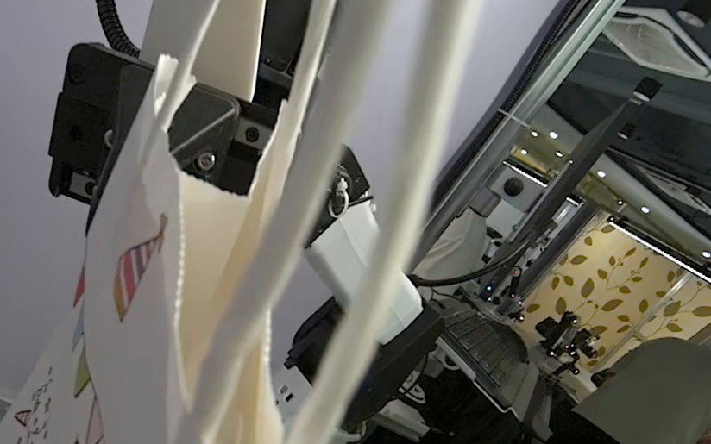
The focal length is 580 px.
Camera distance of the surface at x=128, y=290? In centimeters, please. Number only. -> 11.7
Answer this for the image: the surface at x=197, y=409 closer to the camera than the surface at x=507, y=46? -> yes
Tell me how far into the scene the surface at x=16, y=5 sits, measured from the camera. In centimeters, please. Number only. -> 57.7
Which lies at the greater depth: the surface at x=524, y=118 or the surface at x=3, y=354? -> surface at x=524, y=118
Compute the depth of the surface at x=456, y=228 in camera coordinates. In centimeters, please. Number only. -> 87.4
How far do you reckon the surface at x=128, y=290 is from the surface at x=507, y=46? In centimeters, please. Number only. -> 76.8
